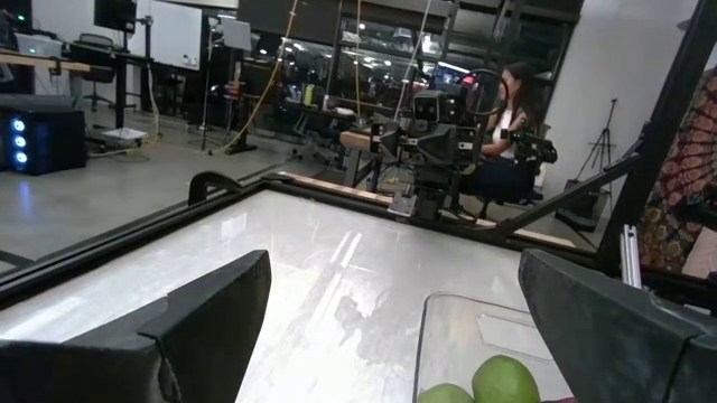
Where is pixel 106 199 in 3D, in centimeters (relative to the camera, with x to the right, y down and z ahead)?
(-192.6, -4.1, 271.4)

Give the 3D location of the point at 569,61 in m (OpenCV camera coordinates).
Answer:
(2.251, -1.565, 3.897)

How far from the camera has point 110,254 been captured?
0.423 meters

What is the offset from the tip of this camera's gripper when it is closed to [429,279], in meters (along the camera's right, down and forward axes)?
(0.091, 0.092, 0.435)

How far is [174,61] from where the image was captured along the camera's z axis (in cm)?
441.9

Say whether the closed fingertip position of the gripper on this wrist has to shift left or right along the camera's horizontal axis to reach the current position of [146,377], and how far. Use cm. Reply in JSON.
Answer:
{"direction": "left", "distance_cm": 4.3}

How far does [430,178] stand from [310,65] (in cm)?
394.9

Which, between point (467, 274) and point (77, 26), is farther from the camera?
point (77, 26)

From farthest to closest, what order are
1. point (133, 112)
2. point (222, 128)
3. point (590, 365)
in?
point (133, 112), point (222, 128), point (590, 365)

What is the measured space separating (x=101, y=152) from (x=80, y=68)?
881 millimetres

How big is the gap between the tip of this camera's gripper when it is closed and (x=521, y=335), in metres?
0.227

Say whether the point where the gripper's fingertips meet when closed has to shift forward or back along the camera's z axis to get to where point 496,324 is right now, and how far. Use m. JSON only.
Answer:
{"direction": "forward", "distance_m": 0.174}

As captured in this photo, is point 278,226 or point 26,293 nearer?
point 26,293

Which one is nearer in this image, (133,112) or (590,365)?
(590,365)

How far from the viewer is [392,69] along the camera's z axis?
4079mm

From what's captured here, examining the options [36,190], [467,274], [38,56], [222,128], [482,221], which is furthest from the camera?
[222,128]

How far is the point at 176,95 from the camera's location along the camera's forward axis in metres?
4.947

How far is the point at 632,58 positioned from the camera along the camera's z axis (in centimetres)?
374.1

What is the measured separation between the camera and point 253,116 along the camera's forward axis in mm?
4767

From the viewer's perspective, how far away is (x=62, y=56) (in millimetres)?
3387

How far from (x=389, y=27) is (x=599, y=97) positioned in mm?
2406

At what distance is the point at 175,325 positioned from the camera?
2.48 inches

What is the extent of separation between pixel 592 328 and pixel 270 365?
0.300m

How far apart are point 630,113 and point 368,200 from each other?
167.03 inches

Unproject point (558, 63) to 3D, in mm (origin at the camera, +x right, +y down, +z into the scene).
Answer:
(2141, -1550, 3922)

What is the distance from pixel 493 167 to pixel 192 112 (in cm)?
431.2

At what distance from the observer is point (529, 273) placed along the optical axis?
10.2 centimetres
